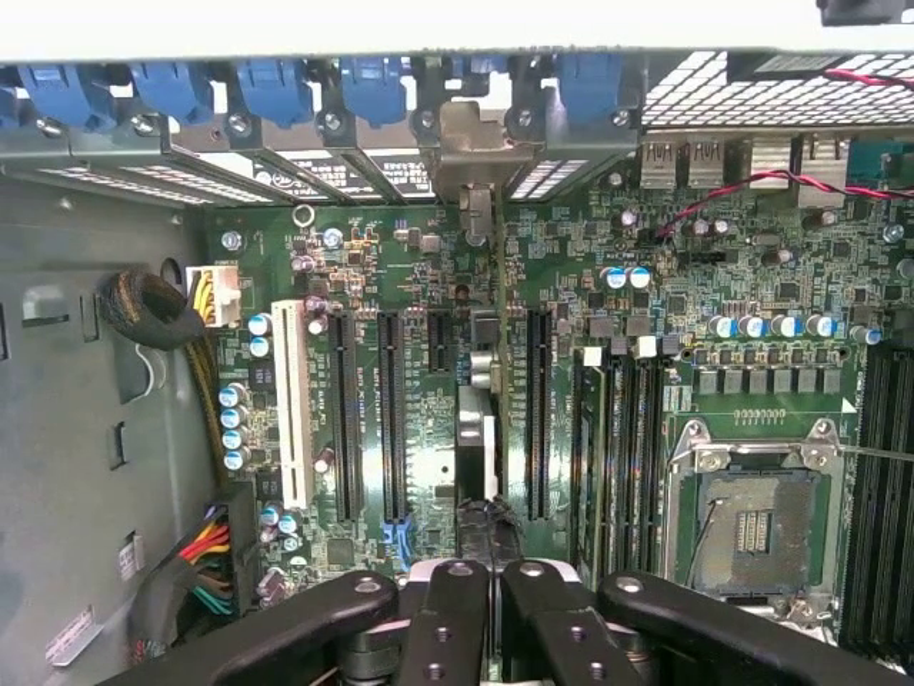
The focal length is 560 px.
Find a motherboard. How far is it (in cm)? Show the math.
Pixel: (623, 343)
Edges: (220, 368), (860, 415)
Size in pixels = sqrt((860 - 220)^2 + (415 - 368)^2) = 642 px
True size ≈ 27.3 cm
Distance = focal length * true size / size in pixels = 560 * 27.3 / 642 = 23.8 cm
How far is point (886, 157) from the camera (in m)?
0.216
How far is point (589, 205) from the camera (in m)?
0.227
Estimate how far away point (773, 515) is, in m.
0.243
